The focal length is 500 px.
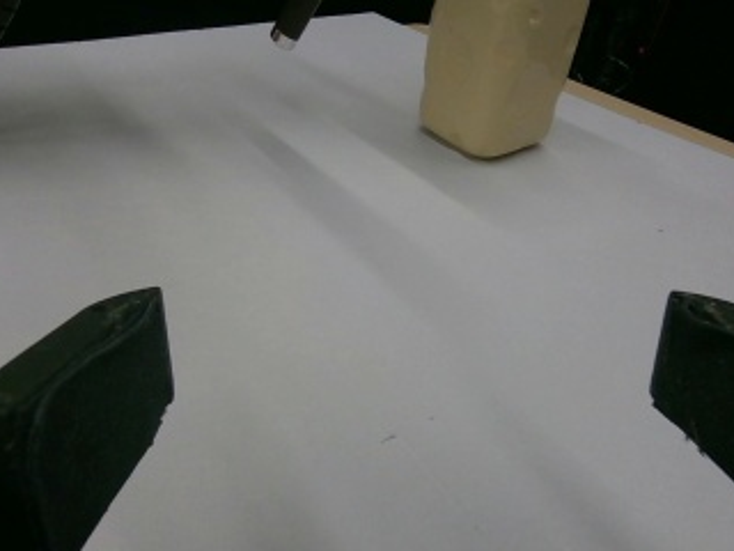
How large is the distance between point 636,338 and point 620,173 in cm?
17.8

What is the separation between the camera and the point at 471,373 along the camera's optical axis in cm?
21.2

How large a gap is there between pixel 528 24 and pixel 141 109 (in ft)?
0.984

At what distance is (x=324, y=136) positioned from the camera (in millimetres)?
383

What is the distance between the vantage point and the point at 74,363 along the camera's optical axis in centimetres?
6.3

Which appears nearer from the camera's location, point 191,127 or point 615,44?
point 191,127

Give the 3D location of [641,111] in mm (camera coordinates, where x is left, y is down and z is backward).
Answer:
(-273, -164, -493)

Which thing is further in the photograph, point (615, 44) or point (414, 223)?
point (615, 44)

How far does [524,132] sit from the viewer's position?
36.1cm

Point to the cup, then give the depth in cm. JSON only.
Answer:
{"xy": [496, 74], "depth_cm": 32.1}

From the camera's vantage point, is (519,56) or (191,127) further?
(191,127)

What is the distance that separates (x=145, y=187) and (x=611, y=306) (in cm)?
27.8

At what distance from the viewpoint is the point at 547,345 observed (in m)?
0.227

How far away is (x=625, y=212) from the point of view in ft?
1.053

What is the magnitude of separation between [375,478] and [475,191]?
8.40 inches

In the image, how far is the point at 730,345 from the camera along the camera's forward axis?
0.236 feet

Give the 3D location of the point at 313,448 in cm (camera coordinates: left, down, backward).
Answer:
(2.0, 6.3, -18.1)

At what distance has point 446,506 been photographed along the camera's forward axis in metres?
0.167
